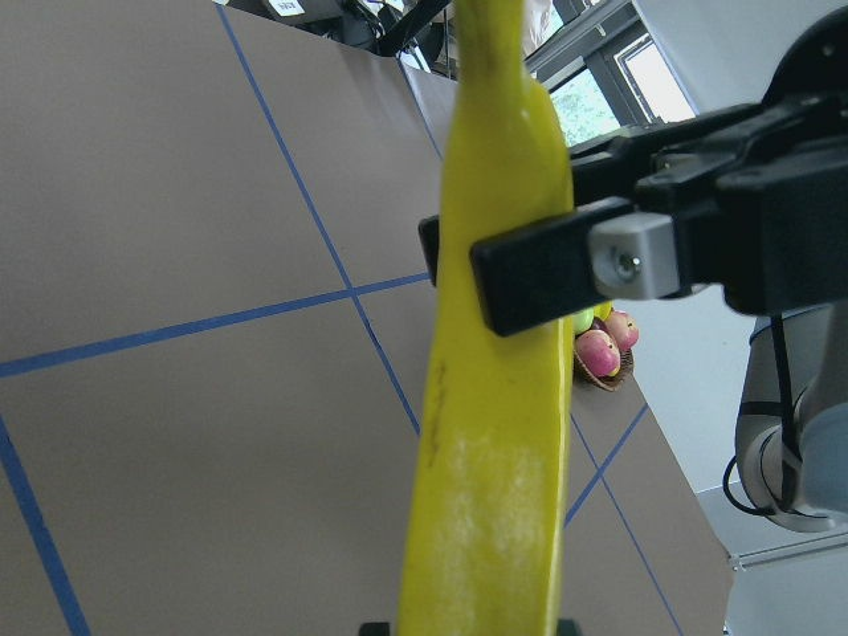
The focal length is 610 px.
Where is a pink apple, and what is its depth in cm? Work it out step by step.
Pixel: (599, 354)
Endpoints: (587, 331), (609, 375)
Apparent span = sqrt((609 - 587)**2 + (375 - 331)**2) = 49 px
Actual span ~ 8.9 cm
Depth = focal length * actual span / apparent span = 610 * 8.9 / 49 = 110.8 cm
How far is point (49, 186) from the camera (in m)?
0.480
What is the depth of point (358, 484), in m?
0.600
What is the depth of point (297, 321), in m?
0.630
